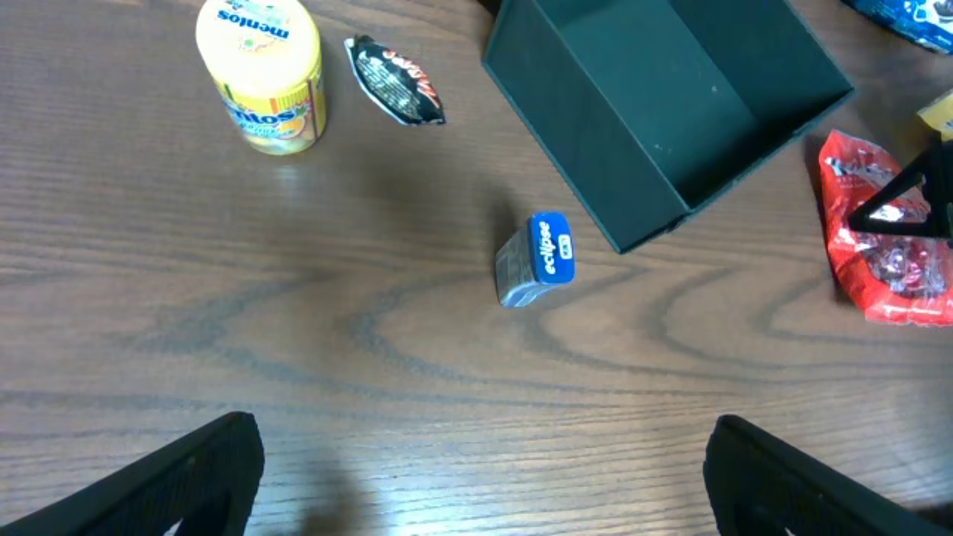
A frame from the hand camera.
- Right or left: which way would the container at pixel 256,36 need to move to be horizontally centred in the frame?
= right
- Does the black snack packet fall inside a 20 cm radius around the gripper's fingertips?
= no
- i'm wondering: would 40 cm forward leave the fingertips short of the container at pixel 256,36?
= no
